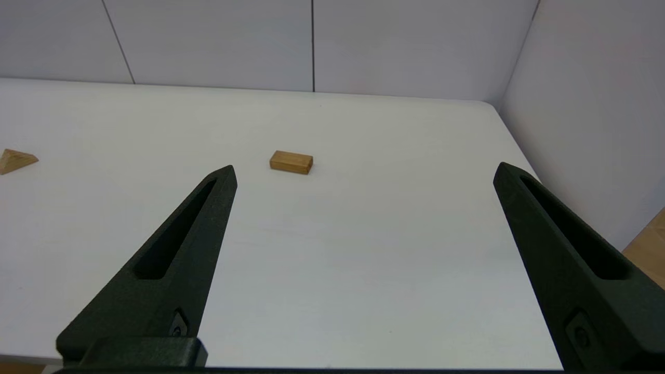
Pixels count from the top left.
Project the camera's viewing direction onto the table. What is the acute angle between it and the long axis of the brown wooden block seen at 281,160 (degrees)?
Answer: Approximately 73 degrees.
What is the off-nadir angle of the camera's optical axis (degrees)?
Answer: Approximately 50 degrees.
